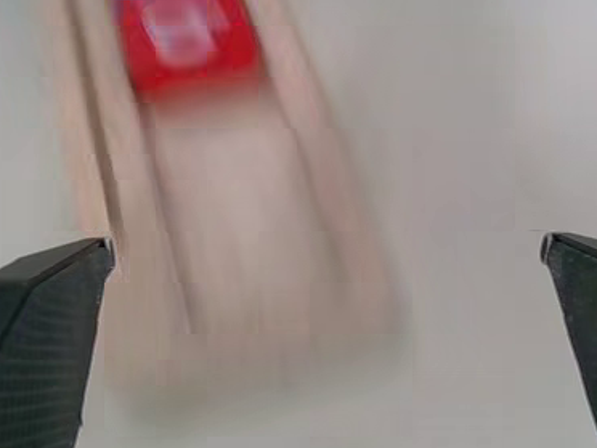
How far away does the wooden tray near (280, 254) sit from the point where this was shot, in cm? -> 17.4 centimeters.
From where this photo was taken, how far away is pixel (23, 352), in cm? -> I'd say 7.0 centimeters.
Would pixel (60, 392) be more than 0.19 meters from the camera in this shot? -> no
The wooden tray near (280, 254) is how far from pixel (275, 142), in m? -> About 0.034 meters.
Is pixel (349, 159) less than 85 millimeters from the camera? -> no
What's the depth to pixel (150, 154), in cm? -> 18.5 centimeters from the camera.
